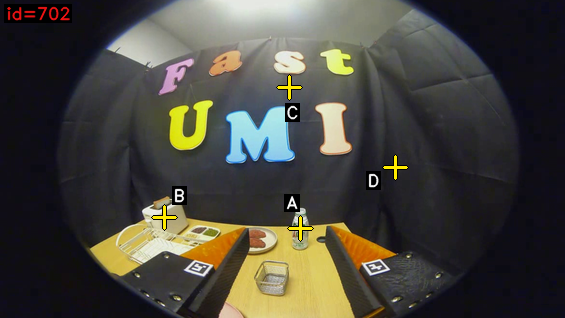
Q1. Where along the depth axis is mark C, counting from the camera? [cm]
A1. Around 74.3 centimetres.

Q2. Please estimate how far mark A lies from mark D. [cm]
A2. Just about 57.3 centimetres.

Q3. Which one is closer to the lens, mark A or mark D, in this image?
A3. It looks like mark A is nearer.

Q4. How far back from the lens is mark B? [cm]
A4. About 49.3 centimetres.

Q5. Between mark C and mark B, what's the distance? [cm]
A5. About 91.6 centimetres apart.

